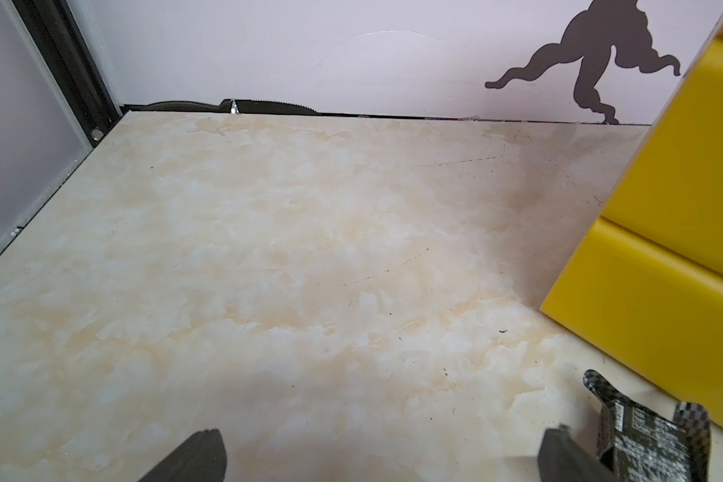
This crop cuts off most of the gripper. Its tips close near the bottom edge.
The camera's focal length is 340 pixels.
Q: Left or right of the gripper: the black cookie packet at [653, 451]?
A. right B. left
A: A. right
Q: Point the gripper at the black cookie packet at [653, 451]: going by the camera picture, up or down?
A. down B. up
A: A. down
